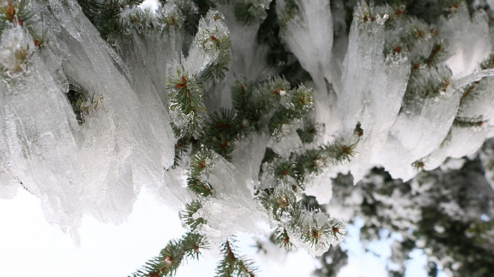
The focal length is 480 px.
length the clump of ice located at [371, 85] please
Roughly 150 millimetres.
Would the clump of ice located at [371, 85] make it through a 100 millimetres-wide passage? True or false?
True.
